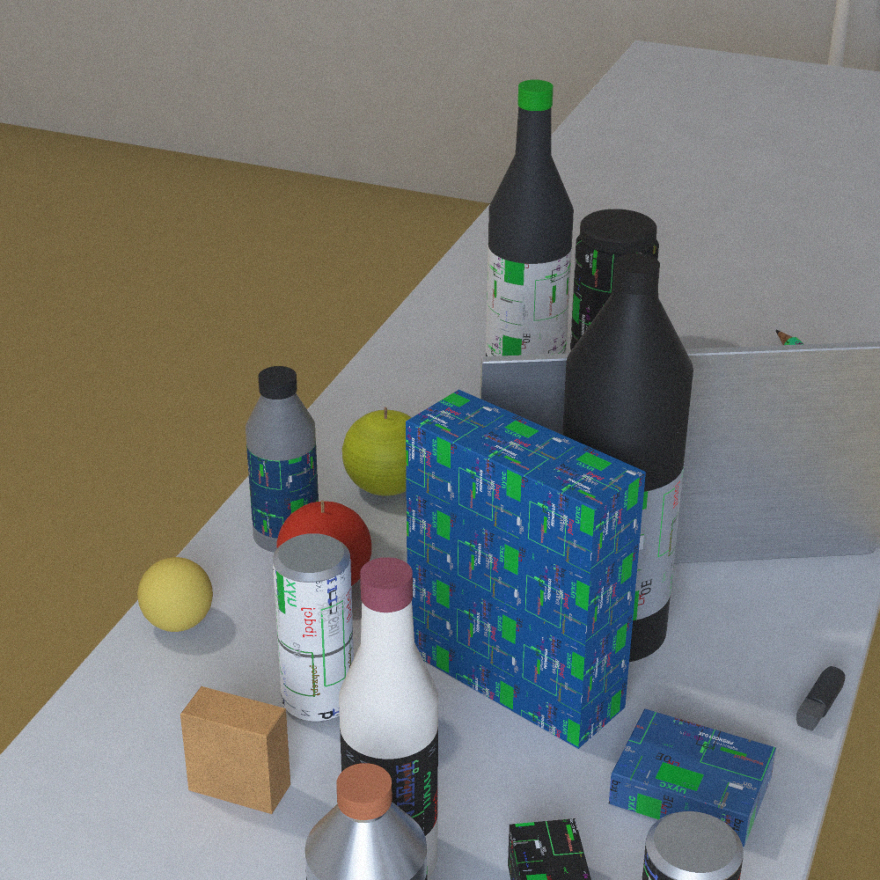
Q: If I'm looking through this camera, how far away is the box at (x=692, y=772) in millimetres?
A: 1075 mm.
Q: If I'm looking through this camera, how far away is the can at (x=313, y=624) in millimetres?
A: 1103 mm.
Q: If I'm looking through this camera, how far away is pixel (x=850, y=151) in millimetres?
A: 2043 mm.
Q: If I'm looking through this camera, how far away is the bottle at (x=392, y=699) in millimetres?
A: 946 mm.
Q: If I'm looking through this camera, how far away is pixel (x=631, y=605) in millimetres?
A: 1116 mm.
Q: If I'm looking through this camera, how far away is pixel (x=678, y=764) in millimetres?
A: 1082 mm.
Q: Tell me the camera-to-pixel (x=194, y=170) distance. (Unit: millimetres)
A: 3975 mm.
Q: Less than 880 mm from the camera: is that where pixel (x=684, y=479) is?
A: No.
